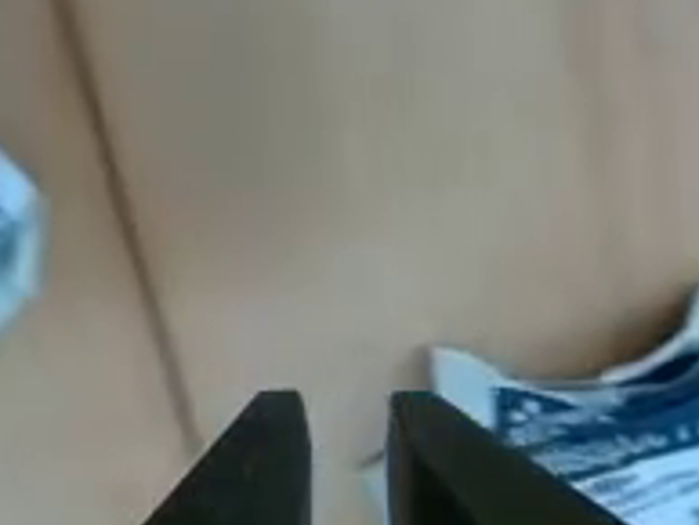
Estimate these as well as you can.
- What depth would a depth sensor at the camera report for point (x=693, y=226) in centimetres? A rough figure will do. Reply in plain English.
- Point (x=693, y=226) has a depth from the camera of 14 centimeters.
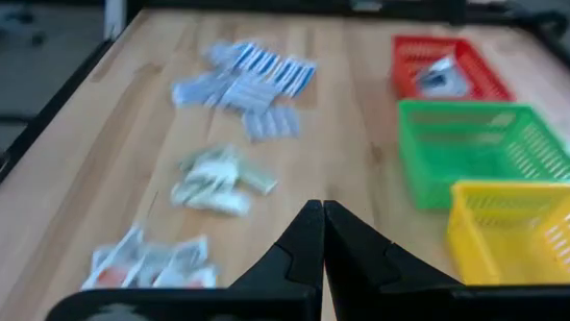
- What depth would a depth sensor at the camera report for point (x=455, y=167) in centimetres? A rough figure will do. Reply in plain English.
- Point (x=455, y=167) has a depth from the camera of 36 centimeters.
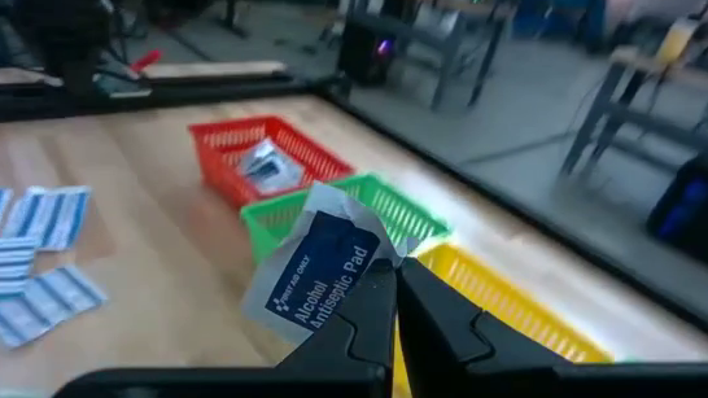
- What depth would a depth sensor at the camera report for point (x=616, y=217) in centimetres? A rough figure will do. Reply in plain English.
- Point (x=616, y=217) has a depth from the camera of 254 centimeters.
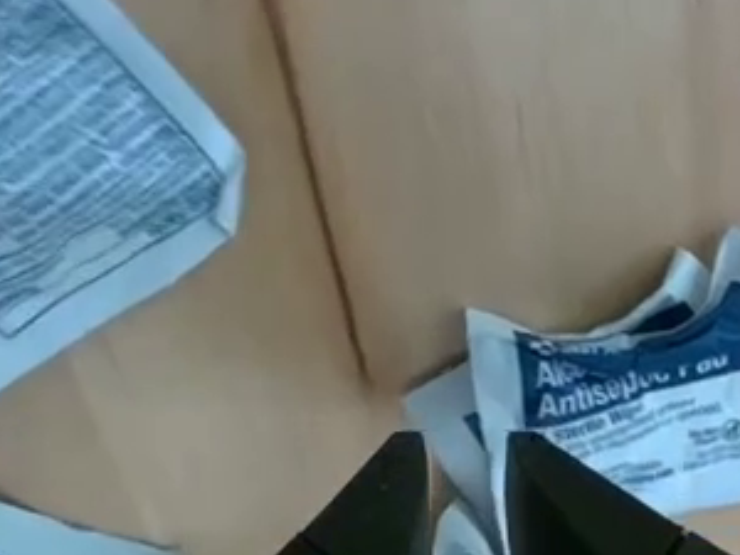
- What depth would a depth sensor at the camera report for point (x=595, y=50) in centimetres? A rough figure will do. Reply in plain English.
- Point (x=595, y=50) has a depth from the camera of 10 centimeters.
